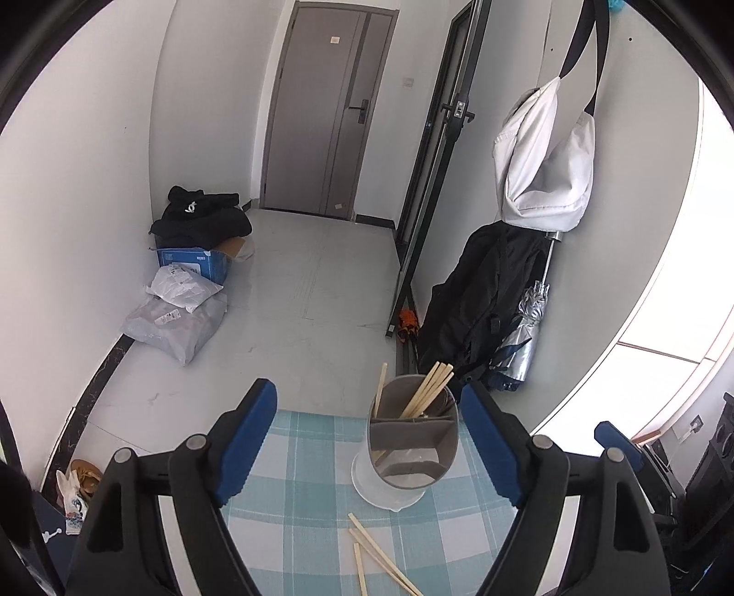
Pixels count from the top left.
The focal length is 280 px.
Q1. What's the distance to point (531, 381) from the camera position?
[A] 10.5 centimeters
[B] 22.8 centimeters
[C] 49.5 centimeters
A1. C

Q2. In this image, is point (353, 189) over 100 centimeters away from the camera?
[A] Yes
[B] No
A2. A

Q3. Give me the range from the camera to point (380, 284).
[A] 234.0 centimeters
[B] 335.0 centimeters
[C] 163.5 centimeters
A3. C

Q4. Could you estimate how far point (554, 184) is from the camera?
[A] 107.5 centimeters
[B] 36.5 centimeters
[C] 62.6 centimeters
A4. B

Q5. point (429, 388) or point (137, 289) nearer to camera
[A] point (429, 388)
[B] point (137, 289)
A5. A

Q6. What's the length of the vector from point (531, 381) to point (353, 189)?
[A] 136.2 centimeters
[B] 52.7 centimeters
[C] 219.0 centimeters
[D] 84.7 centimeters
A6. C

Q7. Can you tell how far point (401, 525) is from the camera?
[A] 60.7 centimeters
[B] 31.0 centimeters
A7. B

